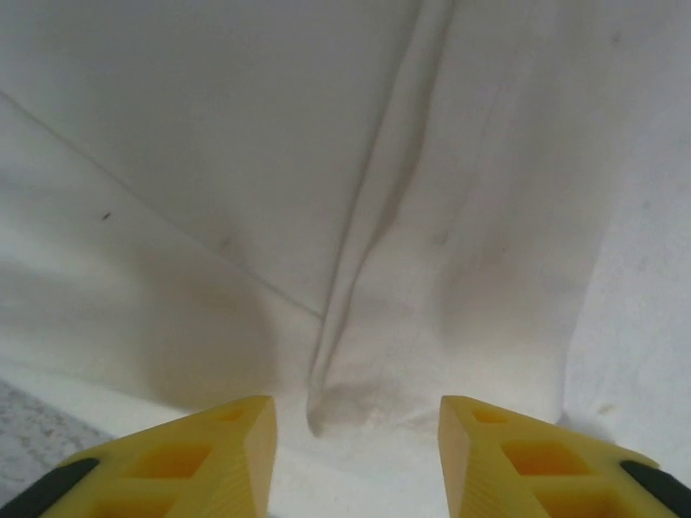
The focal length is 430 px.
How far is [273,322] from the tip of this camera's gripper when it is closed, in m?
0.030

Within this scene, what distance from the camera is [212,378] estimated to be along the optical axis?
10.9cm

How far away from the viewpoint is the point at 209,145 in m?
0.078

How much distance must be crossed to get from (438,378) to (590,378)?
6.4 cm

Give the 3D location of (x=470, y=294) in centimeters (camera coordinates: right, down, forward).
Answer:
(3.2, 0.9, 11.5)

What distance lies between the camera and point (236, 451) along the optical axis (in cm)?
6.7

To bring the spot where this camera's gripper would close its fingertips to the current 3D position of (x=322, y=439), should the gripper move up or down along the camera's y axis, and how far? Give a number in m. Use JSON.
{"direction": "down", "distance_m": 0.022}

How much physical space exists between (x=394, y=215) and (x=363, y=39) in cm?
3.7

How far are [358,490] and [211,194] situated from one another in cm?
12.5

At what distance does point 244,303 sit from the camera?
99 mm

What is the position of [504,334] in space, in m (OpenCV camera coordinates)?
(0.046, 0.022, 0.127)

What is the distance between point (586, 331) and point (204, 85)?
5.19 inches

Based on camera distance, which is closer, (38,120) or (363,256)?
(38,120)

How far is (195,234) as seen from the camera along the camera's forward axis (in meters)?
0.087

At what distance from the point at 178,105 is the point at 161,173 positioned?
0.52 inches

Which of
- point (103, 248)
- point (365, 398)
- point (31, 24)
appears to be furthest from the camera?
point (365, 398)

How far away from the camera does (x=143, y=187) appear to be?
79 millimetres

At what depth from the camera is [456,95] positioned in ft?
0.277

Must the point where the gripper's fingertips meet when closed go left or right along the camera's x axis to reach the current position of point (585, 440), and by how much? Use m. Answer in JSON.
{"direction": "right", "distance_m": 0.037}

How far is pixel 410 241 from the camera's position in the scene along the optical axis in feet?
0.330

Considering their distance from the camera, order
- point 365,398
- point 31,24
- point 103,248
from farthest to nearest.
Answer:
point 365,398
point 103,248
point 31,24

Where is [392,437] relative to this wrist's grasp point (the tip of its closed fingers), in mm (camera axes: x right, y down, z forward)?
(13, 25, 49)

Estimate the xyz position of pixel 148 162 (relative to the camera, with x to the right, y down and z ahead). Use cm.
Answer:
(-3.7, -1.8, 7.7)

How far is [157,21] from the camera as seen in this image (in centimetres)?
6.6

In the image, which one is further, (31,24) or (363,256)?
(363,256)

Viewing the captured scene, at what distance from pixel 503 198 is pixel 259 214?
57 mm

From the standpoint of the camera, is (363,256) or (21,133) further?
(363,256)
